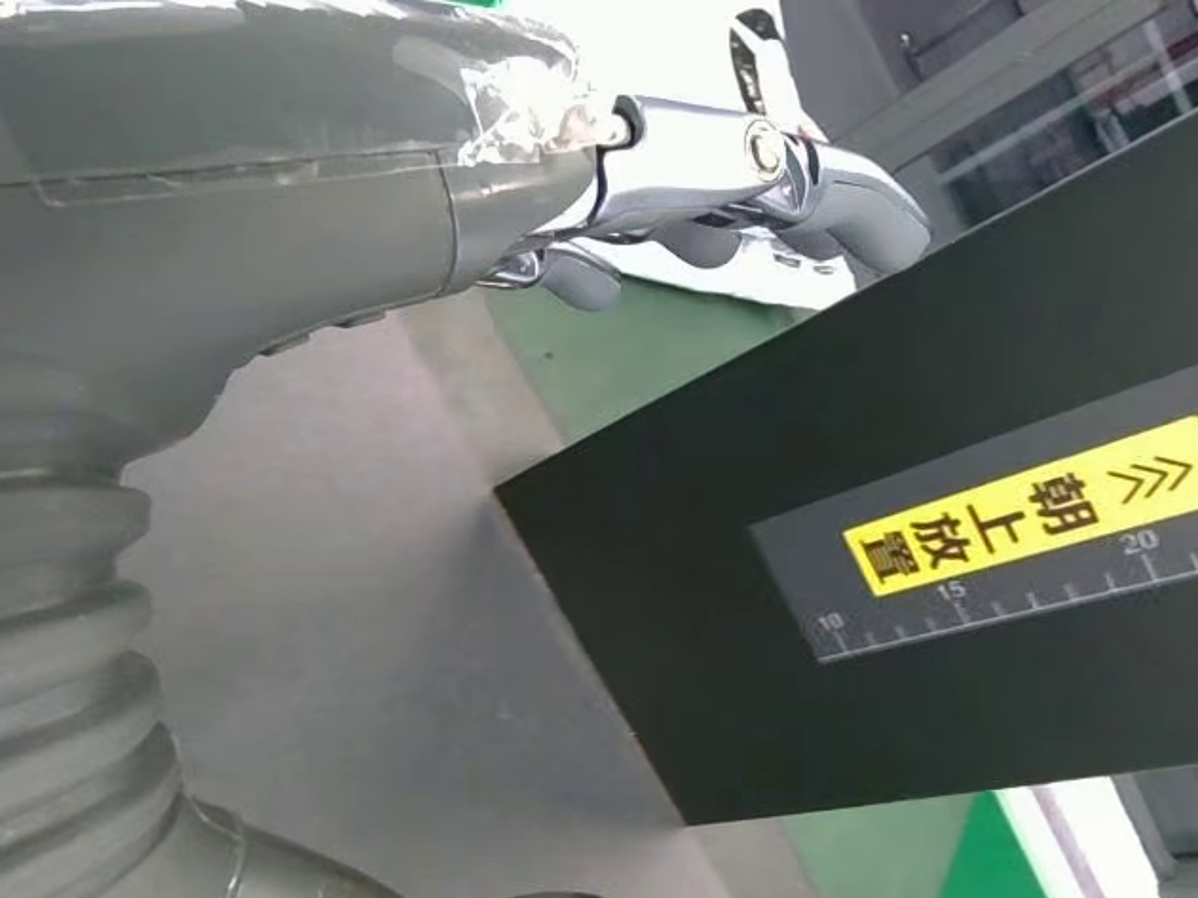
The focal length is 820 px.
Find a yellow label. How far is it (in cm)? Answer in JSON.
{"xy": [1147, 479], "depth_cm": 16.7}
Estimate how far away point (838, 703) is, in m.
0.224
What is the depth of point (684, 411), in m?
0.219
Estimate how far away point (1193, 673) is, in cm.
17.5
